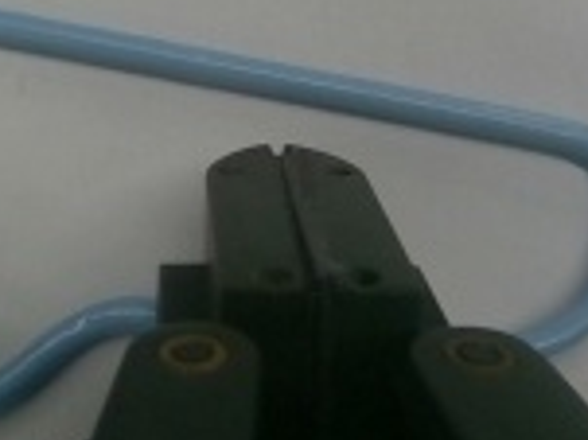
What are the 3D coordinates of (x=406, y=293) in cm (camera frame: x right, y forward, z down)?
(0.9, 7.1, 0.6)

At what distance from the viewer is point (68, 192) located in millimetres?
112

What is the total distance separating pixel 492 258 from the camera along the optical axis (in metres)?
0.117

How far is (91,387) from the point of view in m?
0.110

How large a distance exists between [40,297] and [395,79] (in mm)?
57

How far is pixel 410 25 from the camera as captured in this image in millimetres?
120

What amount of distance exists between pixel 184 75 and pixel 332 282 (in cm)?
5.5

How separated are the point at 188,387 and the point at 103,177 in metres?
0.058

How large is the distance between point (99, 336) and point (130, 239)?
1.3cm

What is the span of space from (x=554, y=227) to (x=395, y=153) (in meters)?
0.023

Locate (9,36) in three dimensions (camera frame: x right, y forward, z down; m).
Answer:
(-0.040, 0.114, -0.026)

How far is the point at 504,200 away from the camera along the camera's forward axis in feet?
0.387

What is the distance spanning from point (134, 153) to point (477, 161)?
47 mm

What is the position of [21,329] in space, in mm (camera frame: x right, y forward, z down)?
(-36, 109, 14)

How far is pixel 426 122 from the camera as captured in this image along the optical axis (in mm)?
118

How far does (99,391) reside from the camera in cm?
11.0

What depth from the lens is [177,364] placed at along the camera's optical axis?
6.4 cm

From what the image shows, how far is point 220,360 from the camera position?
0.063m
